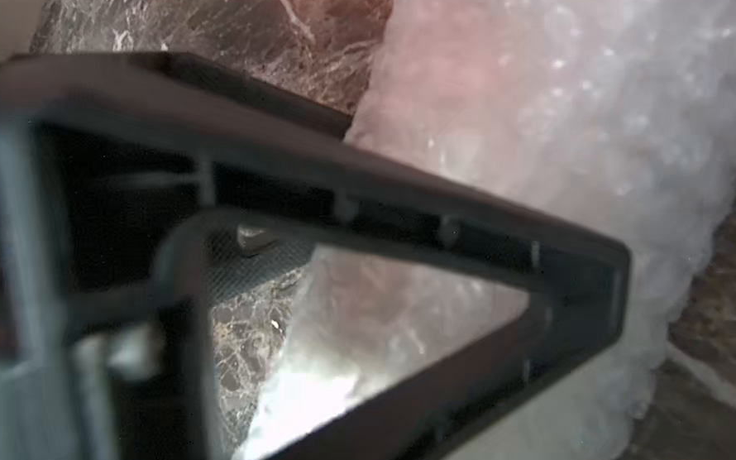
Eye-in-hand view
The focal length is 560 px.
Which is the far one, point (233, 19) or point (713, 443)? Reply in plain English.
Looks like point (233, 19).
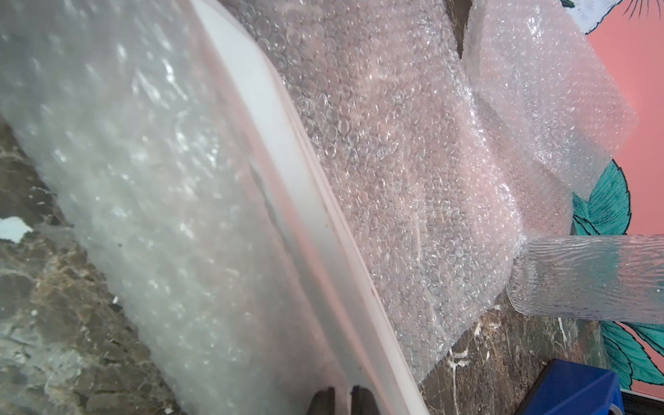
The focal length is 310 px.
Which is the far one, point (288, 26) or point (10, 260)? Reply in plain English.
Looks like point (288, 26).
